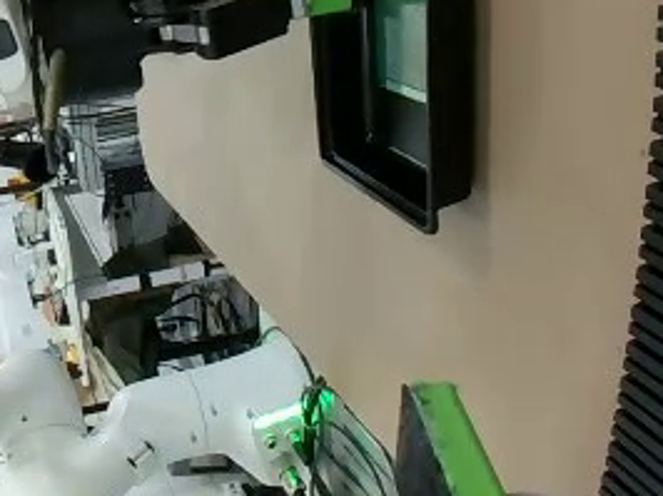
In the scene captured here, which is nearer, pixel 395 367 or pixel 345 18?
pixel 345 18

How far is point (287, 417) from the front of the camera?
1110mm

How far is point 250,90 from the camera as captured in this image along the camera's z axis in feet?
2.38

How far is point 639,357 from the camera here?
1.098 feet

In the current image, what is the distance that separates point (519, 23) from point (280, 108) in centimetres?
31.6

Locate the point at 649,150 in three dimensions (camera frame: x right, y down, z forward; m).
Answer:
(0.114, -0.033, 0.309)

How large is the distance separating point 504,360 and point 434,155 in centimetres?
11.5

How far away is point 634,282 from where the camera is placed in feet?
1.18

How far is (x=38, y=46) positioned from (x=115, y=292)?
2456mm

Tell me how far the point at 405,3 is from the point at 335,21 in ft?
0.19

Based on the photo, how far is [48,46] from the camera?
1.445 ft

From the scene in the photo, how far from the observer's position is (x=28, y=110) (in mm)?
448

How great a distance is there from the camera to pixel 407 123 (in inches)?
19.72

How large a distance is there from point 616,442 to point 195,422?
77.1cm

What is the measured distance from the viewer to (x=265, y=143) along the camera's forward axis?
2.355 ft

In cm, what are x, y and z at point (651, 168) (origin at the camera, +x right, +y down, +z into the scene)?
(11.5, -2.7, 31.0)

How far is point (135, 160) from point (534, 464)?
8.282ft

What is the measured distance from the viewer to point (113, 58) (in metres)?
0.46

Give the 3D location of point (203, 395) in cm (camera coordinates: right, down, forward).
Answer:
(-15.4, 18.1, 108.8)
